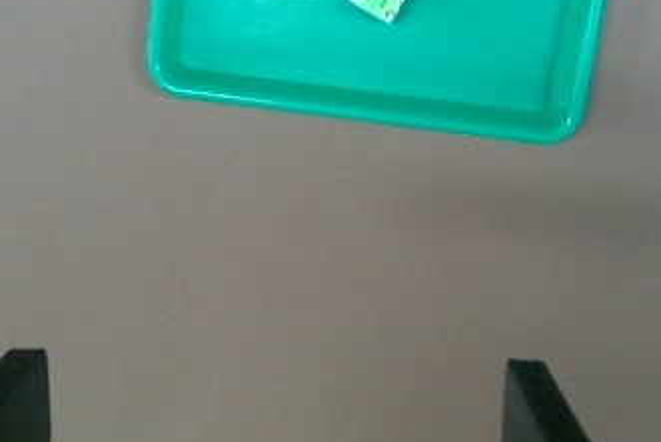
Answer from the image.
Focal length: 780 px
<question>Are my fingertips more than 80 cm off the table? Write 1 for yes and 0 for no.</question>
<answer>0</answer>
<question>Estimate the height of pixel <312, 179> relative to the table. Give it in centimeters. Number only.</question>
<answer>0.0</answer>
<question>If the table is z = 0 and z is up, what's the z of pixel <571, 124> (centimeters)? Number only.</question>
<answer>2.6</answer>
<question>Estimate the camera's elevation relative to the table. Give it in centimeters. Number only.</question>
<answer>61.0</answer>
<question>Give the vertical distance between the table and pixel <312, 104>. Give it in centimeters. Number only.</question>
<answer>2.1</answer>
